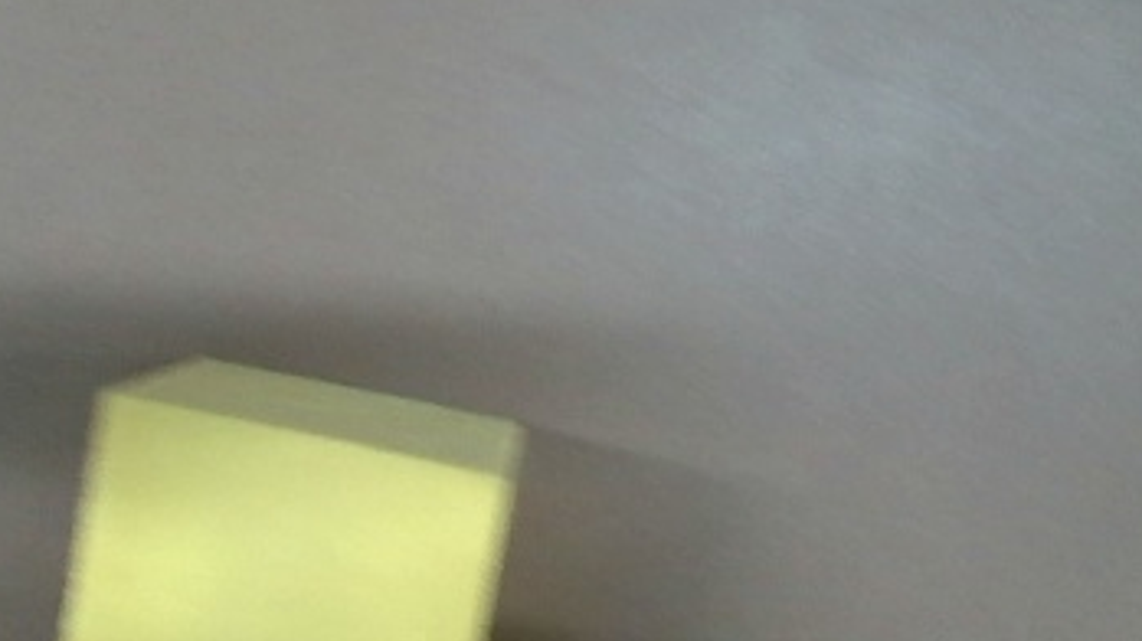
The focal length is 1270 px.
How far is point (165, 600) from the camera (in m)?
0.192
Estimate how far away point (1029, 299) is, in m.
0.238
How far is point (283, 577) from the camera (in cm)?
19.0
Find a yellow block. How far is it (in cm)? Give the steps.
Location: (292, 537)
Edges: (73, 555), (484, 632)
Apparent size = √((484 - 73)² + (632 - 555)²) = 418 px
True size ≈ 6.4 cm
Distance from the camera = focal length · true size / apparent size = 1270 · 6.4 / 418 = 19.4 cm
